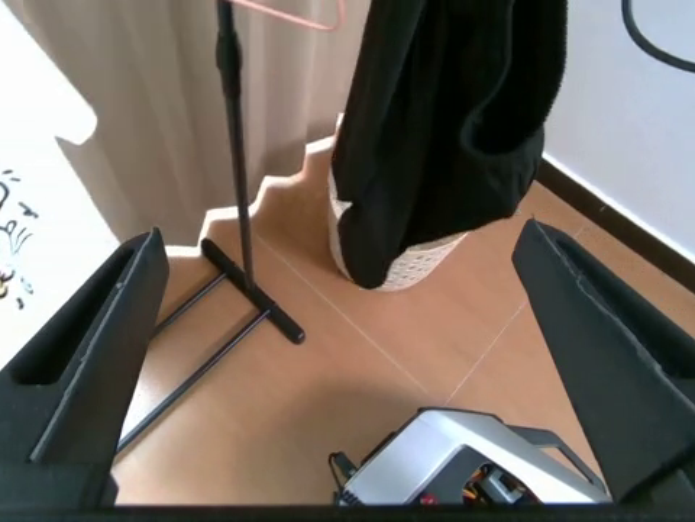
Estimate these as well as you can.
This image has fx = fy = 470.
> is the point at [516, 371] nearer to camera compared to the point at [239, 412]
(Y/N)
N.
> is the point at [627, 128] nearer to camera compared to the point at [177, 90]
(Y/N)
N.
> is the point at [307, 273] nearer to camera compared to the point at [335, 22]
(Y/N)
N.
